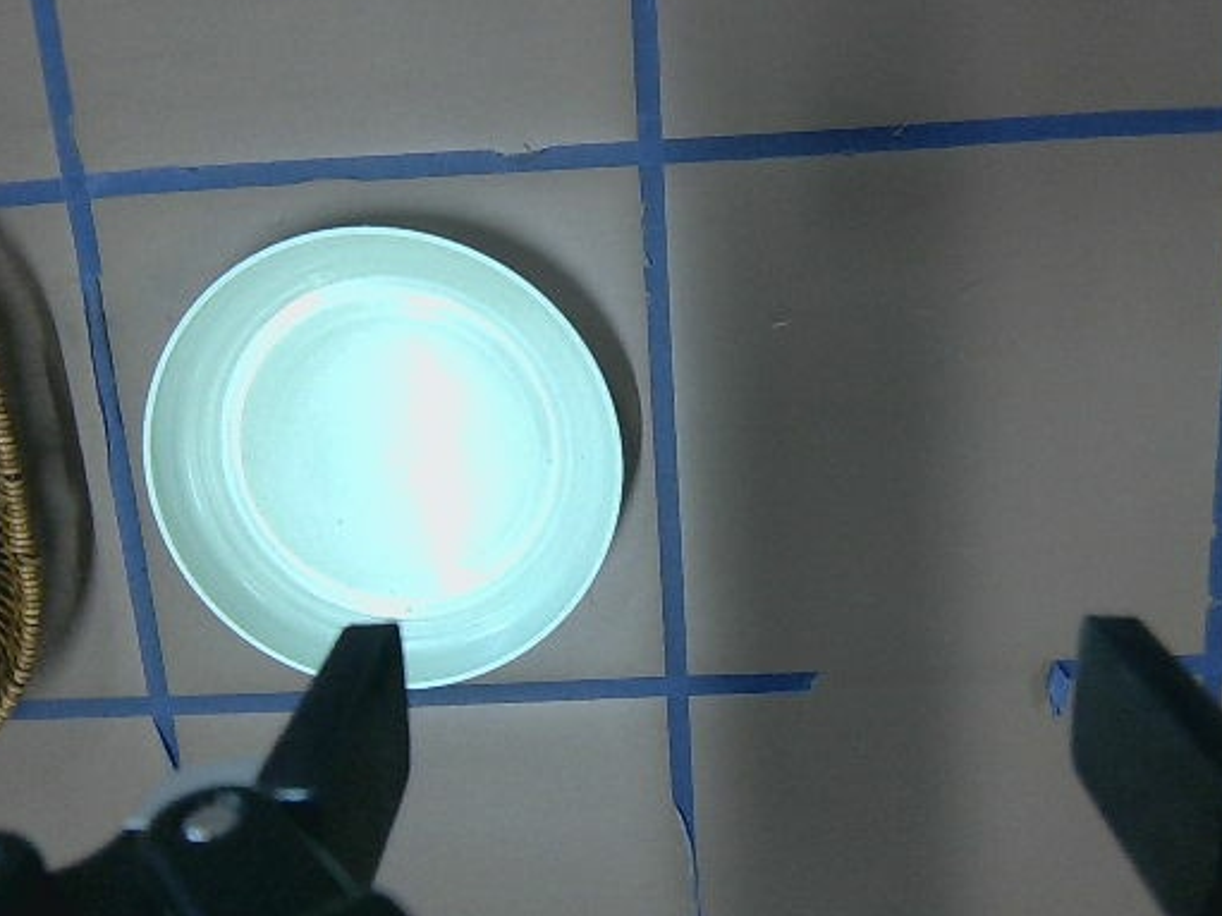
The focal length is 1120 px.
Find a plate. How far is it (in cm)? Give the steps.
Position in the image: (381, 424)
Edge pixels: (147, 422), (619, 485)
Apparent size = sqrt((619 - 147)^2 + (485 - 422)^2) = 476 px
True size: about 19.6 cm
Depth = focal length * true size / apparent size = 1120 * 19.6 / 476 = 46.1 cm
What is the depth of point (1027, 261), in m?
0.456
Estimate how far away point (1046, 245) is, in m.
0.454
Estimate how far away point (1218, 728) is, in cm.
11.6
